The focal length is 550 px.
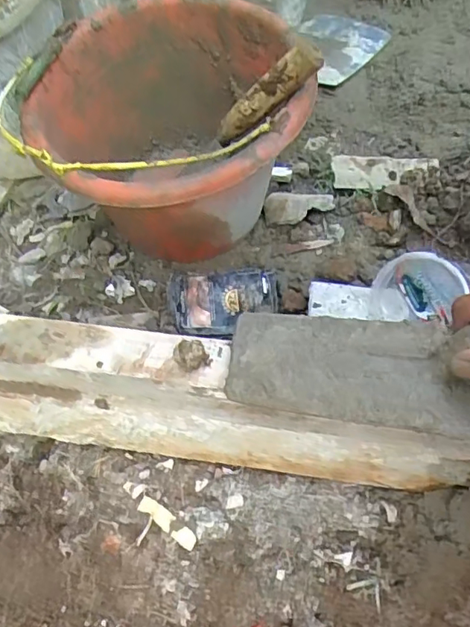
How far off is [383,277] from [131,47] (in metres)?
0.41

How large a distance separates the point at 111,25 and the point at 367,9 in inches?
28.72

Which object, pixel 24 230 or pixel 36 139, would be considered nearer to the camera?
pixel 36 139

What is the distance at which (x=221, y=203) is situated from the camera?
560mm

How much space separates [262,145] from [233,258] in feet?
0.64

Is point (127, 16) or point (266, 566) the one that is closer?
point (266, 566)

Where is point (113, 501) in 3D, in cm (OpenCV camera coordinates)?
(-10.7, 16.6, 48.7)

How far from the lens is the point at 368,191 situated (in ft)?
2.31

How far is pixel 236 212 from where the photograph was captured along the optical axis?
0.58 meters

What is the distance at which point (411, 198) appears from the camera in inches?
26.55

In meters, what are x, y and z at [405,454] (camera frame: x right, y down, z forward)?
(0.125, 0.103, 0.408)

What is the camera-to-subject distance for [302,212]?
2.190ft

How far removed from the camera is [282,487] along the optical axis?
18.92 inches

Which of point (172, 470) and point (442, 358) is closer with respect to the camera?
point (442, 358)

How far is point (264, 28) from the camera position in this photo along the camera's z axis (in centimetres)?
61.1

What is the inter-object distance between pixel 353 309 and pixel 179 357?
0.759ft

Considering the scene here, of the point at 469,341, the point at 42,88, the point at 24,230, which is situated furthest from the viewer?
the point at 24,230

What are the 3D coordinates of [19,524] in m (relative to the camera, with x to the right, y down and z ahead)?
(-0.196, 0.192, 0.501)

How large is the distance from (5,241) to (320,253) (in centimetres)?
40.8

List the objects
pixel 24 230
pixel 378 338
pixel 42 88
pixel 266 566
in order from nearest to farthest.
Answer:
pixel 378 338
pixel 266 566
pixel 42 88
pixel 24 230

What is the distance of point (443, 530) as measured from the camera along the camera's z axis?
449mm

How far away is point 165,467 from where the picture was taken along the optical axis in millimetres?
491

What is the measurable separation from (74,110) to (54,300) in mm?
224
